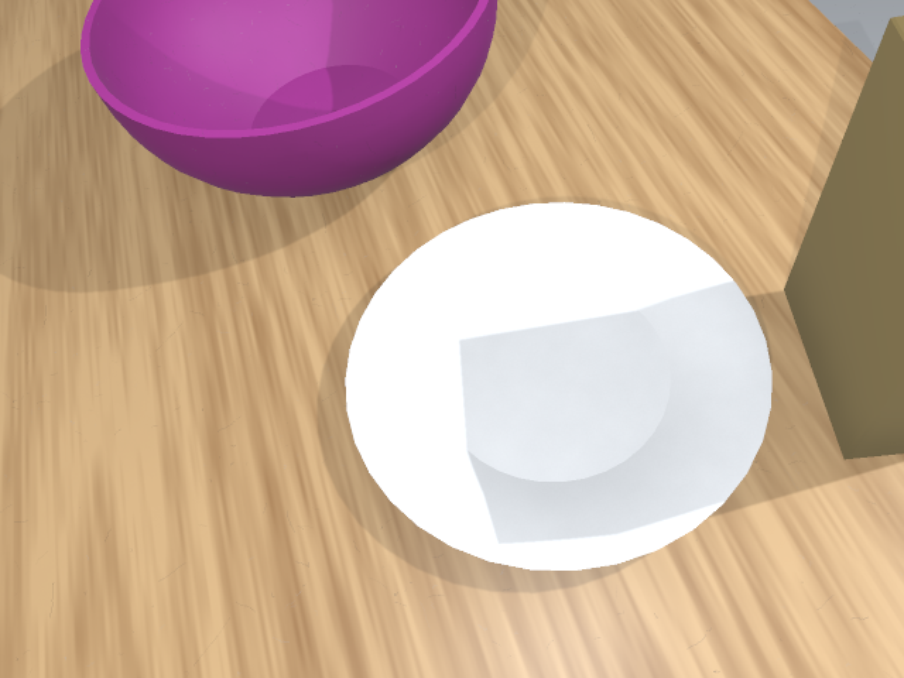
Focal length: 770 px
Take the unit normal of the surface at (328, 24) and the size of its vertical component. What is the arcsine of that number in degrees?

47 deg

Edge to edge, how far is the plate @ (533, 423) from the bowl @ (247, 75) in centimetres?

4.2 cm

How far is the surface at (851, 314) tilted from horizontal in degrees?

90 deg

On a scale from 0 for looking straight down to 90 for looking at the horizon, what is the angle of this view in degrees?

33 deg

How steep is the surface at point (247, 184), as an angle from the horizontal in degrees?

68 deg

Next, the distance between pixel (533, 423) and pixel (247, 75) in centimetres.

30.4 cm

